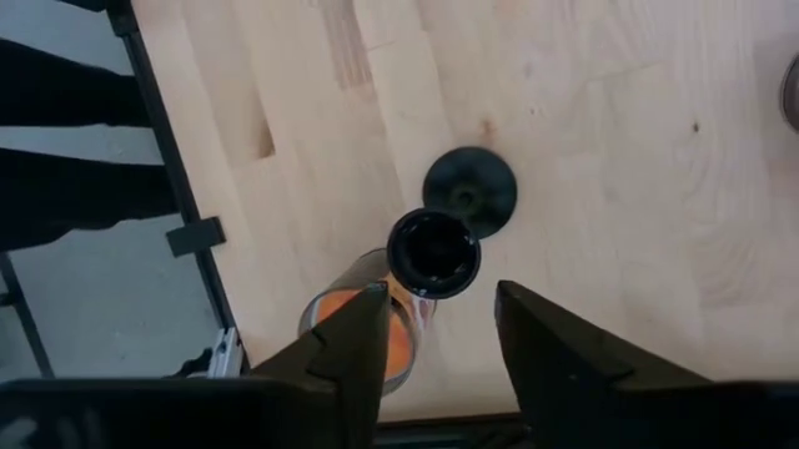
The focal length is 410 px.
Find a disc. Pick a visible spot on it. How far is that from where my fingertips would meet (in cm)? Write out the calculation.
Where the fingertips would meet: pixel (441, 296), depth: about 10.9 cm
Disc: pixel (470, 181), depth: about 28.7 cm
Forward = object depth - fingertip depth = 28.7 - 10.9 = 17.8 cm
Right of the fingertips: about 3.8 cm
Down from the fingertips: about -5.2 cm
Distance = sqrt(forward^2 + right^2 + down^2) = sqrt(17.8^2 + 3.8^2 + (-5.2)^2) = 18.9 cm
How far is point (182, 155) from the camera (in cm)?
35.3
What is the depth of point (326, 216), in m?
0.33
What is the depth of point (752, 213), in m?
0.26
